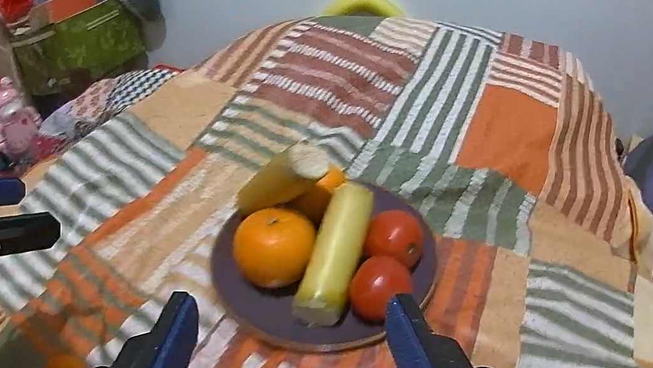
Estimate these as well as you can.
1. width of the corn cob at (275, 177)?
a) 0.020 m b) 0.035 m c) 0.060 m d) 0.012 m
b) 0.035 m
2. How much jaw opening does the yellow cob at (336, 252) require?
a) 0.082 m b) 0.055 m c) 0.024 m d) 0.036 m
d) 0.036 m
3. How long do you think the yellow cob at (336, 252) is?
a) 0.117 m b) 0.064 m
a) 0.117 m
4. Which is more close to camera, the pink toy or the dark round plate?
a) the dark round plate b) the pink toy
a) the dark round plate
